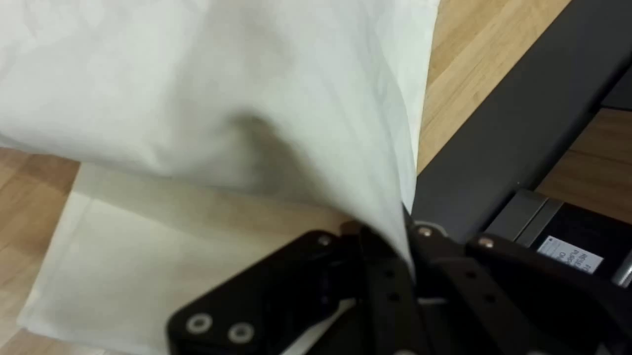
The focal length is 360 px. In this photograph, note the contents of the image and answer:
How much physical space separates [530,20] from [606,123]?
2561mm

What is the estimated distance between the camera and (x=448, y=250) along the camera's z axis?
114 millimetres

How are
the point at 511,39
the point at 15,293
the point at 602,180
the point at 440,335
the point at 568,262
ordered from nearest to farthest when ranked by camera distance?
the point at 440,335, the point at 15,293, the point at 511,39, the point at 568,262, the point at 602,180

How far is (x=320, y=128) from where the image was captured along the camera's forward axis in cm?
13.6

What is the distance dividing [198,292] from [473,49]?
325mm

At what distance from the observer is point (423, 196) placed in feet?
6.07

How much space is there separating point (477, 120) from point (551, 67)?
0.64 m

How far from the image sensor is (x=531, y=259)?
11.0 cm

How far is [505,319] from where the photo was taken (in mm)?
78

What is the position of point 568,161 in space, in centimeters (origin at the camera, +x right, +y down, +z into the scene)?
(159.9, -9.9, 229.8)

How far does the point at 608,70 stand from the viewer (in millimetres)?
2440

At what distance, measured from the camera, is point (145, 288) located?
227 millimetres

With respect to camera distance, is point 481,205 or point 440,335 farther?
point 481,205

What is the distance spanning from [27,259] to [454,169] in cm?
191.1

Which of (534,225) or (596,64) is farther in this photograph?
(596,64)

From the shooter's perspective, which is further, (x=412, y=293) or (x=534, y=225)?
(x=534, y=225)

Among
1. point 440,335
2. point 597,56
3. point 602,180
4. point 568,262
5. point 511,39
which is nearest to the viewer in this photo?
point 440,335

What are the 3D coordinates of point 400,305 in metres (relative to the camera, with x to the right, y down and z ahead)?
(0.019, 0.030, 0.083)

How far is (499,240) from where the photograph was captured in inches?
4.66

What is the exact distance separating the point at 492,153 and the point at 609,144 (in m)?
0.84

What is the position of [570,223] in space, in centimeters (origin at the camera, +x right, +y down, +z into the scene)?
(142.3, 25.9, 203.0)

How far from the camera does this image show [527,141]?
2.19 metres

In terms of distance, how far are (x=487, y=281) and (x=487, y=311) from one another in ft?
0.04
